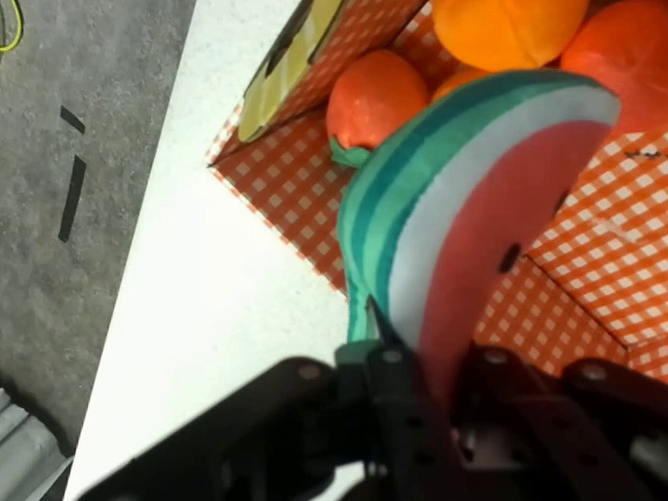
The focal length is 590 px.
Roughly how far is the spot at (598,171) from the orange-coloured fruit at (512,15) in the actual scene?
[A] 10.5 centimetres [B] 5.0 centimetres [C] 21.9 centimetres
A
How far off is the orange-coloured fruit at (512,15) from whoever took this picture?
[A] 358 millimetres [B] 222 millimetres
B
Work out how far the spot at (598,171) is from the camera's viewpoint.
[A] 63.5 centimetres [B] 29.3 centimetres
B
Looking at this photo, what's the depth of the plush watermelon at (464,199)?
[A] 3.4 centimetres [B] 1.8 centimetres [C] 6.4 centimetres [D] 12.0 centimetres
D
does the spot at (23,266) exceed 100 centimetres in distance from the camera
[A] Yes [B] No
A
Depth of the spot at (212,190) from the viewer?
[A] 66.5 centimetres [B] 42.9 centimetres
B
